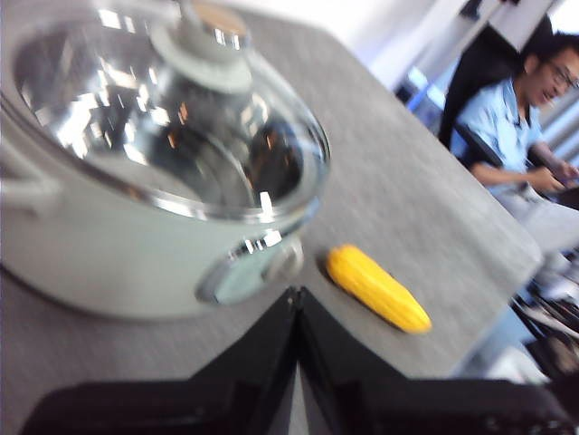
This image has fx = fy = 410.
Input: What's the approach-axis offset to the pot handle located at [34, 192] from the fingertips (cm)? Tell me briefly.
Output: It's 8.3cm.
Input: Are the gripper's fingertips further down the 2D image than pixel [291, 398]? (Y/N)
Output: N.
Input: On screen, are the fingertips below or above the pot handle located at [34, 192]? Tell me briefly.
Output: In the shot, the fingertips are below the pot handle located at [34, 192].
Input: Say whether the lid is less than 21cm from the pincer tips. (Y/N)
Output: N
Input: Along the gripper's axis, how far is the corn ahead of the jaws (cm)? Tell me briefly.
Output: Around 28.7cm forward.
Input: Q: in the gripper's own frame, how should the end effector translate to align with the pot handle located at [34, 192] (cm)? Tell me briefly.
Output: You'd go 12.5cm left and 1.4cm up.
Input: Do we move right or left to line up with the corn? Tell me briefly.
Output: I'd say right.
